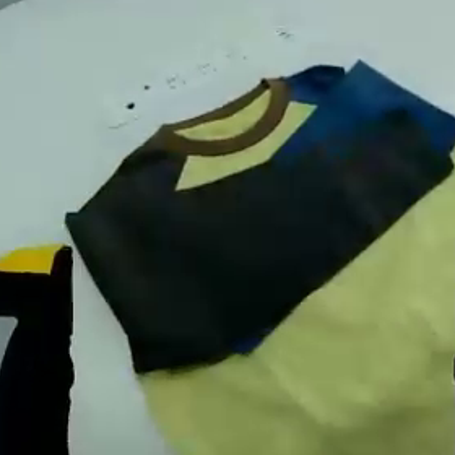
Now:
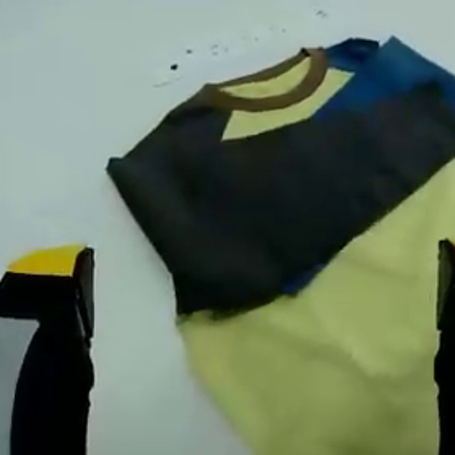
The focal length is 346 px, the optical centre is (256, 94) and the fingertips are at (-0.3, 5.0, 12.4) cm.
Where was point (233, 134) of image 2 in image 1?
[187, 182]
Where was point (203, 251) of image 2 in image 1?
[159, 311]
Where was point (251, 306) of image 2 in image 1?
[206, 365]
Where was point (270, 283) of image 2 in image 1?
[224, 343]
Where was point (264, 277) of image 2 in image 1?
[217, 337]
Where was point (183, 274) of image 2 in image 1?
[139, 336]
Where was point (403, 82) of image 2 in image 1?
[370, 113]
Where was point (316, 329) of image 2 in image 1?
[271, 385]
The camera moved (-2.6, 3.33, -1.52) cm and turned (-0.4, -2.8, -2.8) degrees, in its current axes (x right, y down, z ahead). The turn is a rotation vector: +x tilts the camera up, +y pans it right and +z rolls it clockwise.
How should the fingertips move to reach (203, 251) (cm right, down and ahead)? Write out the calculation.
In image 1: (159, 311)
Lens distortion: too large to triangulate
Depth by eye ≈ 19.6 cm
Right of the camera ≈ -3.3 cm
Down from the camera ≈ 9.7 cm
Offset = (right, down, depth) - fingertips = (-3.3, 9.7, 19.6) - (-0.3, 5.0, 12.4) = (-3.0, 4.7, 7.2) cm
Would the fingertips close on that exact spot? no
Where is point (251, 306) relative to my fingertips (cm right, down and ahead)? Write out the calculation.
In image 1: (206, 365)
Lens distortion: too large to triangulate
Depth by eye ≈ 17.5 cm
Right of the camera ≈ -0.3 cm
Down from the camera ≈ 12.4 cm
Offset = (right, down, depth) - fingertips = (-0.3, 12.4, 17.5) - (-0.3, 5.0, 12.4) = (0.0, 7.4, 5.1) cm
Would the fingertips close on that exact spot? no
